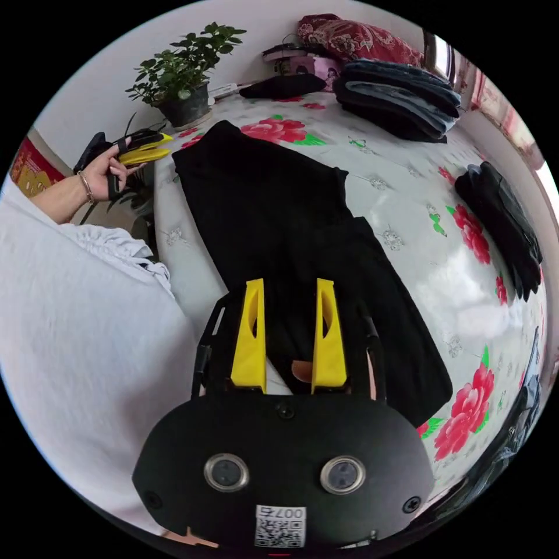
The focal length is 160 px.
Question: From where this photo was taken, how far away is the point at column 159, row 198?
[1] 145 millimeters [2] 304 millimeters
Answer: [2] 304 millimeters

Question: How far into the scene is the point at column 266, row 254, counting from the camera?
[1] 211 millimeters [2] 395 millimeters
Answer: [1] 211 millimeters

Question: the camera and the point at column 257, row 200 more than 200 millimeters apart?
[1] No [2] Yes
Answer: [2] Yes

Question: Checking: how far is the point at column 408, row 223 from my camera right now?
[1] 51 millimeters [2] 107 millimeters [3] 222 millimeters [4] 461 millimeters
Answer: [3] 222 millimeters

Question: So is the point at column 166, row 263 further from the camera than 500 millimeters, would you say?
[1] Yes [2] No
Answer: [2] No

Question: How much distance lies between the point at column 274, row 213 and the point at column 257, row 200, point to point?
[1] 59 millimeters [2] 42 millimeters [3] 84 millimeters
Answer: [2] 42 millimeters

Question: Give me the direct distance from the point at column 408, row 223 to the point at column 159, row 198.
[1] 977 millimeters [2] 1762 millimeters [3] 542 millimeters
Answer: [3] 542 millimeters

Question: Quick one: depth of the point at column 274, row 213?
[1] 141 millimeters [2] 363 millimeters [3] 226 millimeters [4] 582 millimeters
Answer: [3] 226 millimeters

